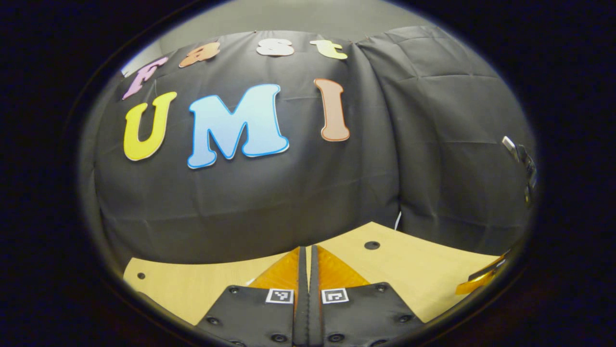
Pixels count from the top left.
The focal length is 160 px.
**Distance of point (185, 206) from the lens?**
17.4 in

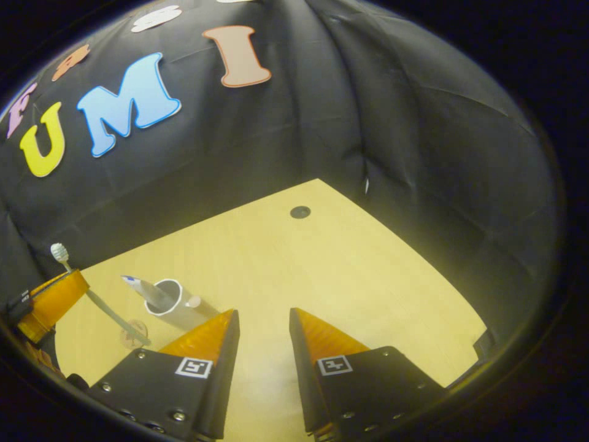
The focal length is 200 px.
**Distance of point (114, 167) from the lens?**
15.0 in

